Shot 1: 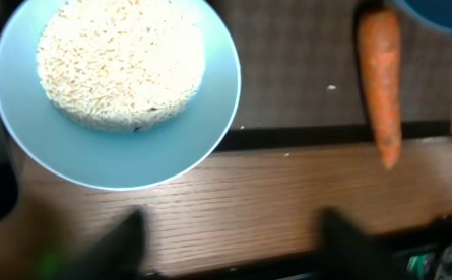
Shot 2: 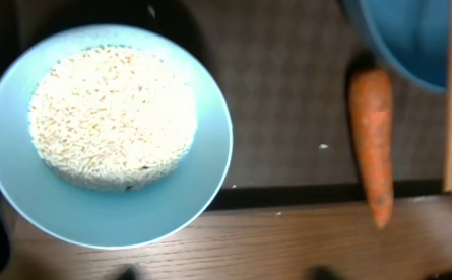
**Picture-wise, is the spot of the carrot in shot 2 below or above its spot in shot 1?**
Below.

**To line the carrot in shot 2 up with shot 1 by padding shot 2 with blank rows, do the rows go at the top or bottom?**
Bottom.

